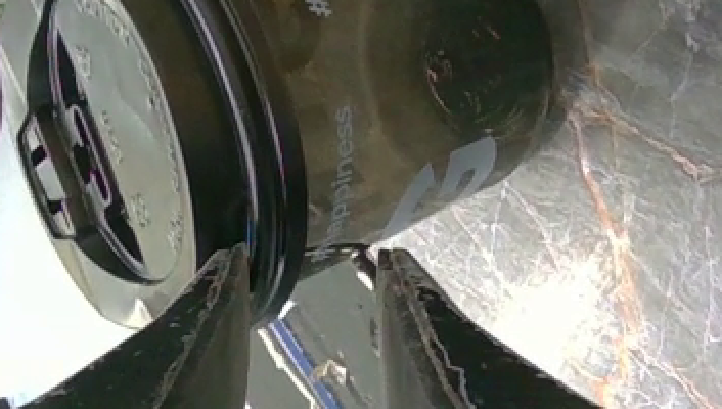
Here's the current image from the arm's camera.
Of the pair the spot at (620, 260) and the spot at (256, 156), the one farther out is the spot at (620, 260).
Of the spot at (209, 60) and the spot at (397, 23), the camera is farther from the spot at (397, 23).
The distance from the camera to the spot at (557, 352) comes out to 23.6 cm.
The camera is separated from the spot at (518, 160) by 21.5 cm.
